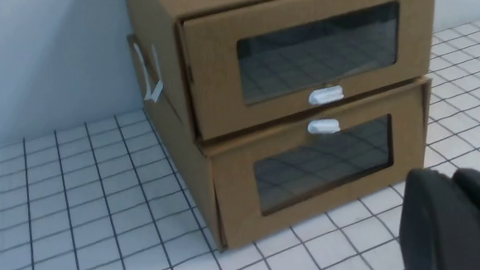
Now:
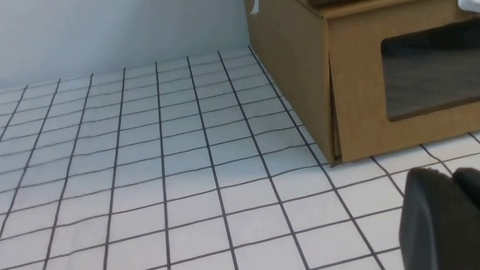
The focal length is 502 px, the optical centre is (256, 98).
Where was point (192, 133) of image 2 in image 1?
[99, 221]
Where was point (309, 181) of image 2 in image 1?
out of view
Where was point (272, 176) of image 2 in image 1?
[173, 266]
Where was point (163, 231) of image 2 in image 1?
out of view
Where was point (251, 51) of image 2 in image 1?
[145, 116]
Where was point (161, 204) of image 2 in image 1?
out of view
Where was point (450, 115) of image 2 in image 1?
[307, 203]
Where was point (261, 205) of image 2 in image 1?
out of view
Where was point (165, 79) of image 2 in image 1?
[67, 153]
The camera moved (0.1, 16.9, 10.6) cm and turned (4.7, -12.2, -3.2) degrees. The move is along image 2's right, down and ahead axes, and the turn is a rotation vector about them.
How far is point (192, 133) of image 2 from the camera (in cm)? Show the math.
In image 1: (99, 221)
Lens distortion: small
With the camera's turn undone = (99, 221) rotated by (-4.7, 12.2, 3.2) degrees = (201, 253)
Shift in y = 253 - 133 = 120 px
Pixels from centre = 253 - 98 = 155 px
Depth = (focal length * move down - pixels from centre * move ahead) / shift = (502 * 16.9 - 155 * 10.6) / 120 = (8483.8 - 1643) / 120 = 6840.8 / 120 = 57.0 cm
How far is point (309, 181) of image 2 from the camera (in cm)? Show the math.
In image 1: out of view, so can't triangulate
Estimated depth: about 45.5 cm
